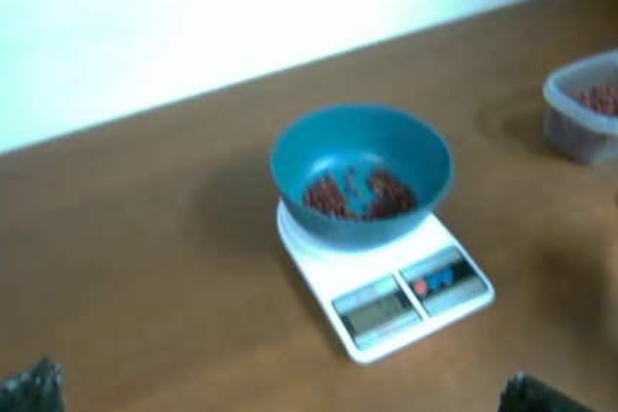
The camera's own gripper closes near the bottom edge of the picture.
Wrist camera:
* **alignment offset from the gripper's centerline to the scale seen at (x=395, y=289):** right: 101 mm, then down: 172 mm
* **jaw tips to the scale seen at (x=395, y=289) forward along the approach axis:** 303 mm
